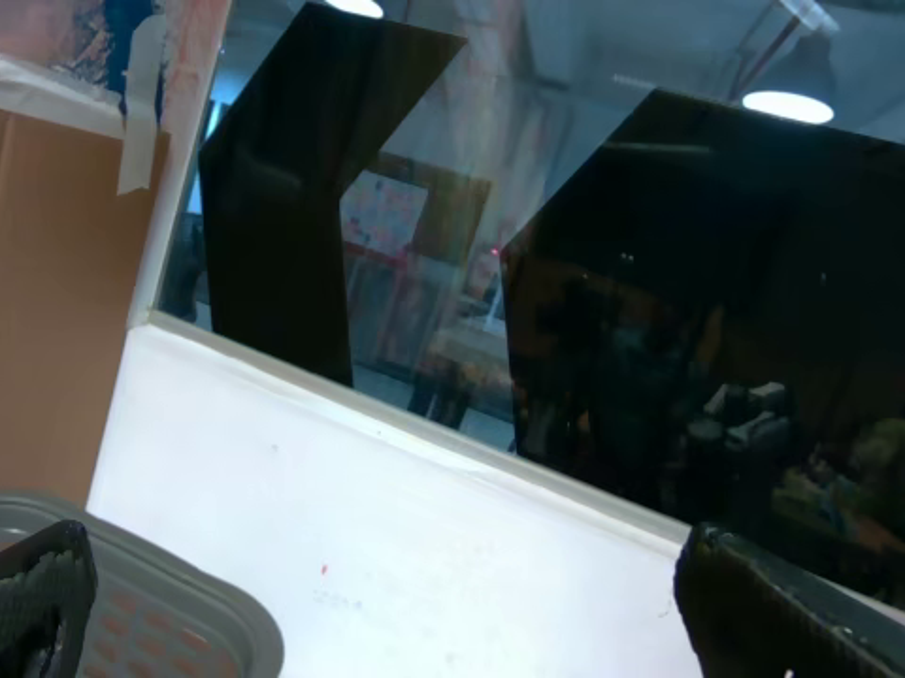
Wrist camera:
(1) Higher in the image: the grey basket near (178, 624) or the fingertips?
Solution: The fingertips are higher in the image.
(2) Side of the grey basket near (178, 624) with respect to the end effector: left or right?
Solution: My answer: left.
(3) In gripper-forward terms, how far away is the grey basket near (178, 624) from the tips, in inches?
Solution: 9.9 in forward.
